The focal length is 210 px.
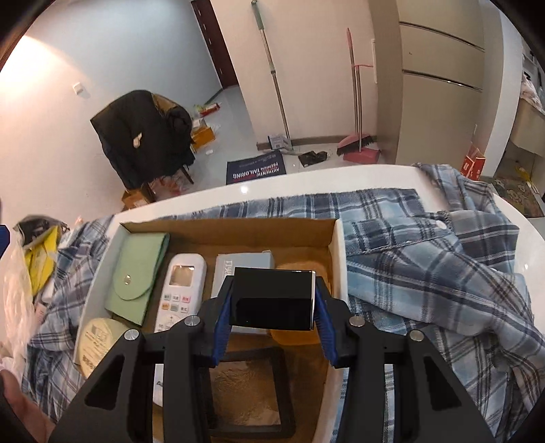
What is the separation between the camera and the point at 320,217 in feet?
0.653

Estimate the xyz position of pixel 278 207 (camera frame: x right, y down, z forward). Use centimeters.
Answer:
(0.7, -2.1, 22.0)

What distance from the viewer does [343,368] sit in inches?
3.41

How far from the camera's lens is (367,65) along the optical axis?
35.55 inches

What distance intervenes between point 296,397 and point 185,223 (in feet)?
0.553

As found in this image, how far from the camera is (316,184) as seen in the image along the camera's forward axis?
0.232 metres

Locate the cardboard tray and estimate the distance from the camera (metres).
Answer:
[336,245], 0.137 metres

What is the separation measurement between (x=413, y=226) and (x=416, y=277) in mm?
49

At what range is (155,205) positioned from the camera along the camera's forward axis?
28.3cm

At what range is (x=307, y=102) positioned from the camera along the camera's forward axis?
123.2 cm

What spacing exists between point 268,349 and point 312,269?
2.79 inches

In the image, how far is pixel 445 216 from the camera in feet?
0.493

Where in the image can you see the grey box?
(244,262)

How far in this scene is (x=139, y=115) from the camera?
36.93 inches

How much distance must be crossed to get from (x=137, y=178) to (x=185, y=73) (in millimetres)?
2258

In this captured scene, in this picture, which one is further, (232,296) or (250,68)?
(250,68)

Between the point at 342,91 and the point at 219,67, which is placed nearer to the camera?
the point at 342,91

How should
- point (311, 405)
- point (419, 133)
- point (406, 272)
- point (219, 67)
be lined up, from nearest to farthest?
point (311, 405)
point (406, 272)
point (419, 133)
point (219, 67)

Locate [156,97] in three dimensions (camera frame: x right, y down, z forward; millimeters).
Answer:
(-705, -795, 953)
